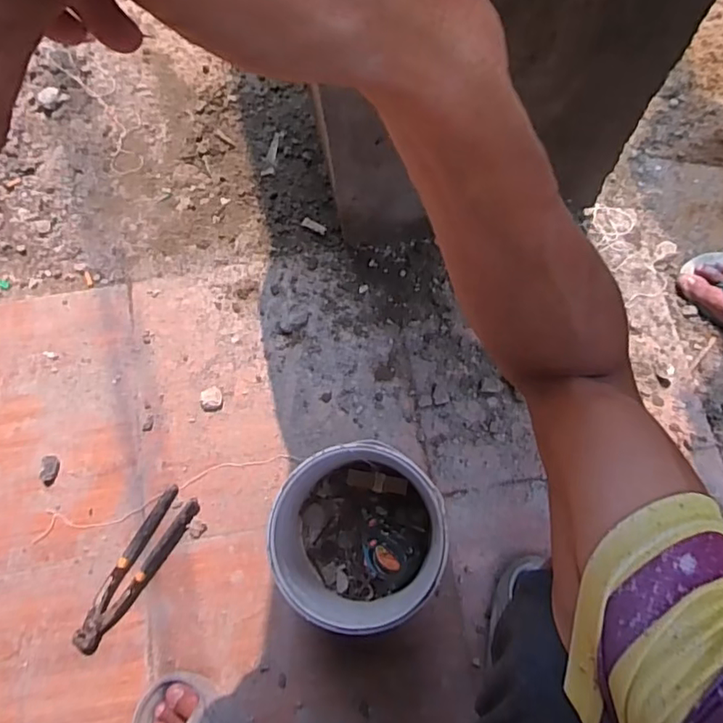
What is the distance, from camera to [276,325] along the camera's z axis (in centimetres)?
84.8

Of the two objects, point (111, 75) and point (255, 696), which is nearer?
point (255, 696)

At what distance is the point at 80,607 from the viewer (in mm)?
746

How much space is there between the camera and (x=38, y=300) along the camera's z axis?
880mm

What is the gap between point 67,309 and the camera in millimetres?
869

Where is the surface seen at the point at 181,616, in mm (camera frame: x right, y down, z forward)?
(-235, 333, 737)

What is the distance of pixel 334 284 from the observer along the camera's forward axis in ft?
2.834

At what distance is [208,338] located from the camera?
84.9 cm

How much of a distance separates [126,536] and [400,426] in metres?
0.400

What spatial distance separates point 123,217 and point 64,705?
68.2 cm

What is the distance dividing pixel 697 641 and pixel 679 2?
1.868 feet

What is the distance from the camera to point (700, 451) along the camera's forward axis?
78.6cm

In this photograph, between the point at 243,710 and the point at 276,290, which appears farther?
the point at 276,290

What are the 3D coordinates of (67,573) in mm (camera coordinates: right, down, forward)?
(-395, 285, 760)

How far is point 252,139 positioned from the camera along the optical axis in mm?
924

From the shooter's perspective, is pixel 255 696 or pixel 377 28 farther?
pixel 255 696

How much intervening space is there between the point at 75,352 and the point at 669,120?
106.4cm

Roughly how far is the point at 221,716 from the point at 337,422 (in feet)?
1.257

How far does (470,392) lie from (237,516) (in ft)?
1.212

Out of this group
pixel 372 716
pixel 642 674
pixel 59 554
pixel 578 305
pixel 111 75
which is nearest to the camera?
pixel 642 674

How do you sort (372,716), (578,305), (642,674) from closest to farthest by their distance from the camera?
(642,674), (578,305), (372,716)

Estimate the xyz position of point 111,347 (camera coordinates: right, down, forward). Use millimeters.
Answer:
(-377, -21, 851)

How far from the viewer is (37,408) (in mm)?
823
